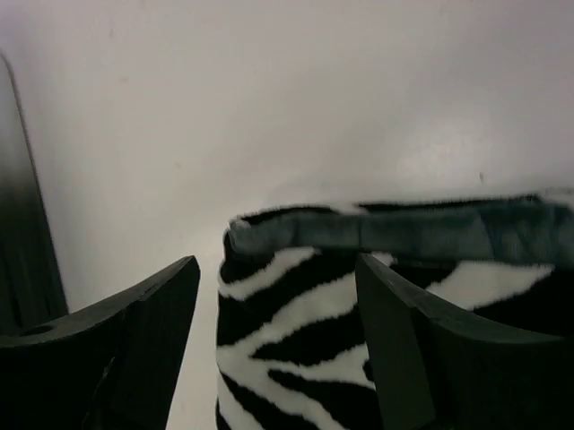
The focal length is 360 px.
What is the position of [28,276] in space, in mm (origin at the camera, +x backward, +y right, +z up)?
(-334, -248, -56)

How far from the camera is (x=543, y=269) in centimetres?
18.8

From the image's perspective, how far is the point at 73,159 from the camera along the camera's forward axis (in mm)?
367

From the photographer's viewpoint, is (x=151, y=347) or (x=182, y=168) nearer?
(x=151, y=347)

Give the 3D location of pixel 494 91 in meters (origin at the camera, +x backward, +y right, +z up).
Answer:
(-0.239, 0.140, 0.086)

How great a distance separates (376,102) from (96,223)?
293mm

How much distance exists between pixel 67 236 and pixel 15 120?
0.130m

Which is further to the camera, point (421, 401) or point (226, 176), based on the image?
point (226, 176)

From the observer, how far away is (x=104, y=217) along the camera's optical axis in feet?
1.168

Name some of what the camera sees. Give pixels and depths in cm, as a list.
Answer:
- zebra pouch (296, 305): 24.1 cm

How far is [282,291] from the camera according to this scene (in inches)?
9.55

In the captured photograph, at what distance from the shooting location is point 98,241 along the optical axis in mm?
360

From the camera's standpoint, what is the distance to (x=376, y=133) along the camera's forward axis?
0.267 meters

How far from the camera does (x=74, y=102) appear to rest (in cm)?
36.4

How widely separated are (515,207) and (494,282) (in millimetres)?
44

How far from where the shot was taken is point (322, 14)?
0.280 metres

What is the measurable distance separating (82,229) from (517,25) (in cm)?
41.4

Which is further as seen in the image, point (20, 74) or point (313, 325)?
point (20, 74)
